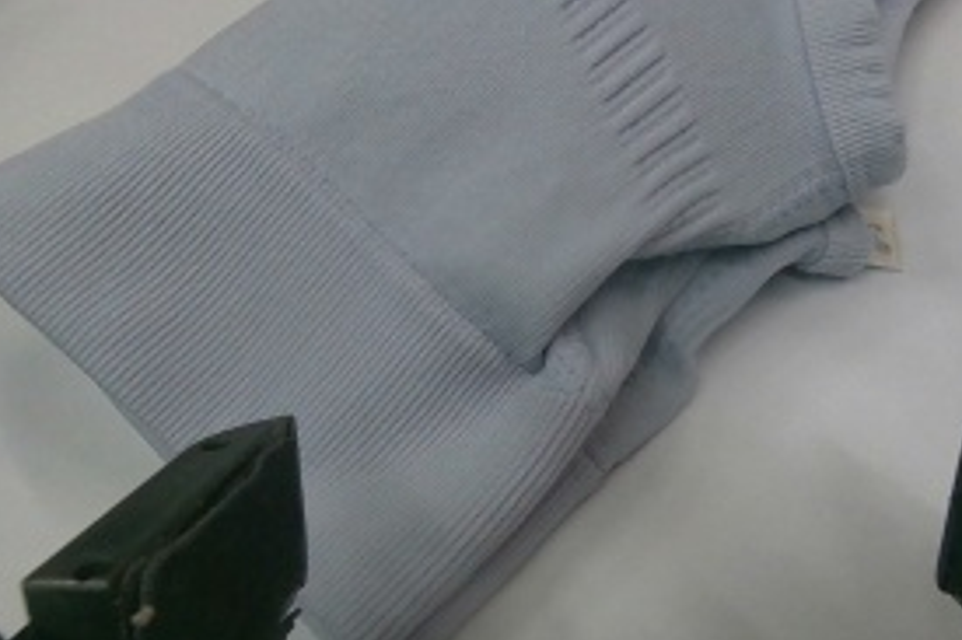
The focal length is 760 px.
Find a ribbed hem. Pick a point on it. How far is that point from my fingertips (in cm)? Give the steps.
Where the fingertips would meet: pixel (604, 459), depth ≈ 11.2 cm
Ribbed hem: pixel (848, 47), depth ≈ 14.7 cm
Ahead = object depth − fingertip depth = 14.7 − 11.2 = 3.5 cm
Right of the fingertips ≈ 5.0 cm
Down from the fingertips ≈ -7.8 cm
Distance = √(ahead² + right² + down²) = √(3.5² + 5.0² + (-7.8)²) = 9.9 cm
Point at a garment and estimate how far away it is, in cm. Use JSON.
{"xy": [414, 229], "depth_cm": 14.6}
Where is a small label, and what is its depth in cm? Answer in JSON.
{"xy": [893, 250], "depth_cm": 17.5}
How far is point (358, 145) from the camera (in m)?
0.147
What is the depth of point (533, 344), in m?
0.145
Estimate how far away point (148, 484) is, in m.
0.076
